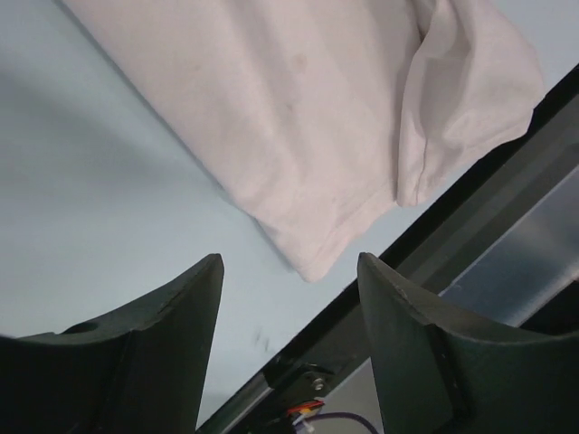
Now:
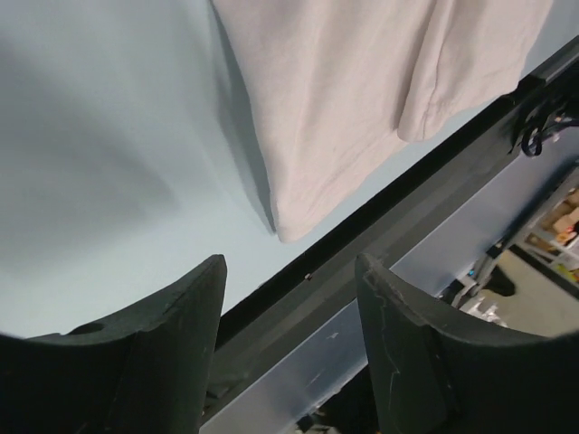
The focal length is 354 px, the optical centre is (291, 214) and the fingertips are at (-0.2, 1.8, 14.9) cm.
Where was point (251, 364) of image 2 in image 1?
[358, 347]
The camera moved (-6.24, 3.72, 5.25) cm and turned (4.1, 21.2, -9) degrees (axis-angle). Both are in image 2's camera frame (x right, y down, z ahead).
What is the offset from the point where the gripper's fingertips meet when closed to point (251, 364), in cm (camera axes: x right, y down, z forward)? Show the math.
In image 1: (358, 347)
Lens distortion: small
With the camera's turn undone = (358, 347) rotated by (-4.1, -21.2, 9) degrees = (201, 377)
Parallax in x = 201 - 251 = -50 px
Pixels from centre = 201 - 291 = -90 px
Depth = (focal length × move right - pixels from centre × move ahead) / parallax = (354 × (-6.24) - (-90) × 5.25) / (-50) = (-2208.96 - (-472.5)) / (-50) = -1736.46 / (-50) = 34.7 cm
Right of the camera ≈ -3.9 cm
Down from the camera ≈ 14.9 cm
Offset = (right, down, depth) - fingertips = (-3.9, 14.9, 34.7) - (-0.2, 1.8, 14.9) = (-3.7, 13.1, 19.8) cm
Would closing now pinch that exact spot? no
